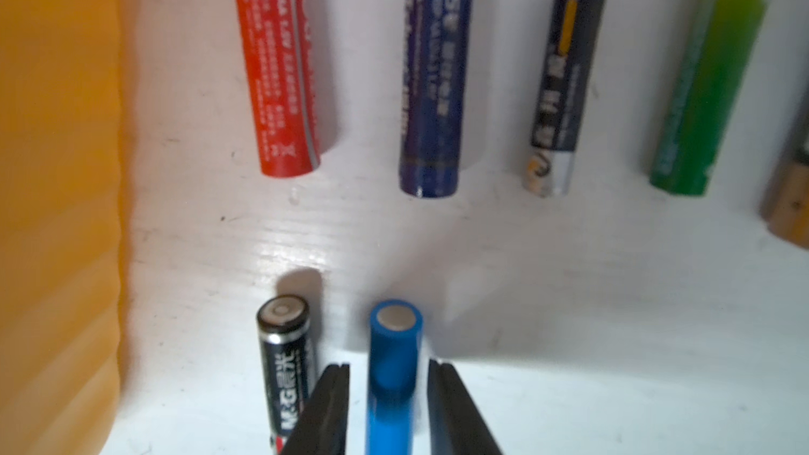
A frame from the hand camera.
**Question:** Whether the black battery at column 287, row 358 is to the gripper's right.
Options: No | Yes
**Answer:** No

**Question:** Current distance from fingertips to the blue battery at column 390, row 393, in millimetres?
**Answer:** 5 millimetres

